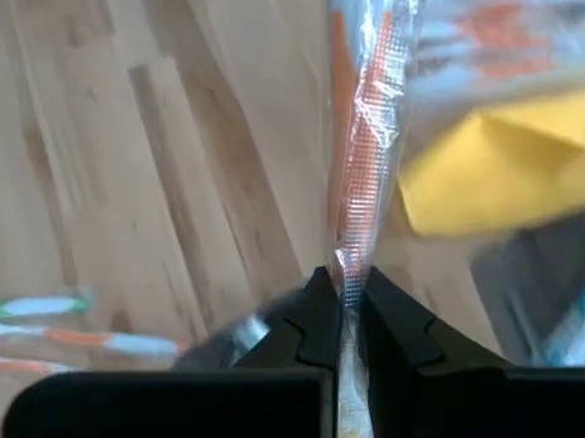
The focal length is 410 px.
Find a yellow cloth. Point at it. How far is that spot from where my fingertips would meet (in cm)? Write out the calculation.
Where the fingertips would meet: at (350, 280), depth ~ 10.9 cm
Yellow cloth: at (523, 164), depth ~ 33.9 cm
Ahead = object depth - fingertip depth = 33.9 - 10.9 = 23.0 cm
Right of the fingertips ~ 16.7 cm
Down from the fingertips ~ -5.7 cm
Straight-line distance = sqrt(ahead**2 + right**2 + down**2) = sqrt(23.0**2 + 16.7**2 + (-5.7)**2) = 29.0 cm
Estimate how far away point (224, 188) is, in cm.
34.8
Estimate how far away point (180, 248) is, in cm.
33.9
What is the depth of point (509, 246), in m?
0.334
